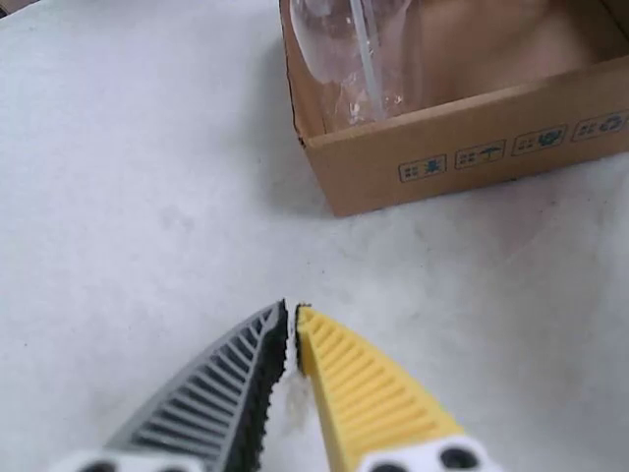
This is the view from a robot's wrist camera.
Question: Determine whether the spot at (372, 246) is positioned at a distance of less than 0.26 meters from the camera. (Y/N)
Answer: Y

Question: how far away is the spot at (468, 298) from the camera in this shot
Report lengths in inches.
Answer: The depth is 7 inches.

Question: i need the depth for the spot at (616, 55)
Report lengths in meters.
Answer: The camera is 0.21 meters from the spot at (616, 55).

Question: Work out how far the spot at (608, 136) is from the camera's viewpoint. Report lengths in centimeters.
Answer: 17 centimeters.

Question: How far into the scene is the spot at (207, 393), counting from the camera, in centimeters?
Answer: Its depth is about 9 centimeters.

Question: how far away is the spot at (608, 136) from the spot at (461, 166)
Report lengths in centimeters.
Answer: Somewhere around 6 centimeters.

